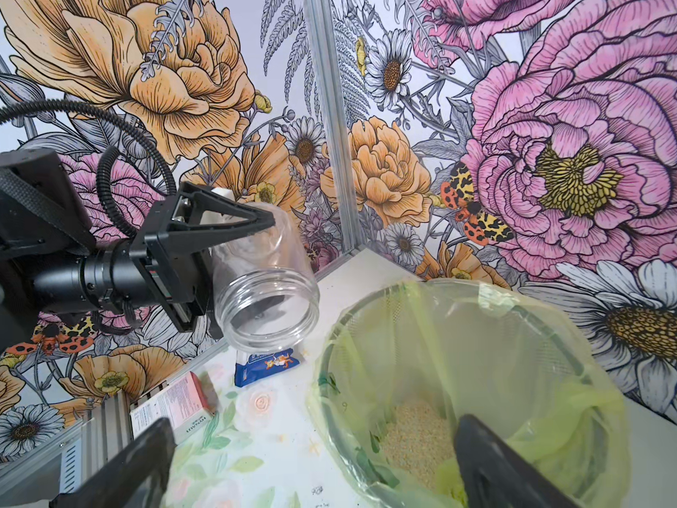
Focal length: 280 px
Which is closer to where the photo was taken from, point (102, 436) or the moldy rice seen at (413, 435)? Looks like the moldy rice seen at (413, 435).
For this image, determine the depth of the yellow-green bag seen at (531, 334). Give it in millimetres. I'd estimate 296mm.
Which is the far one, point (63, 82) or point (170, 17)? That would be point (170, 17).
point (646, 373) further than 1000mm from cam no
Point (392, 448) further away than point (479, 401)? yes
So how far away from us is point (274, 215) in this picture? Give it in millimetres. It's roughly 250mm from the lens.
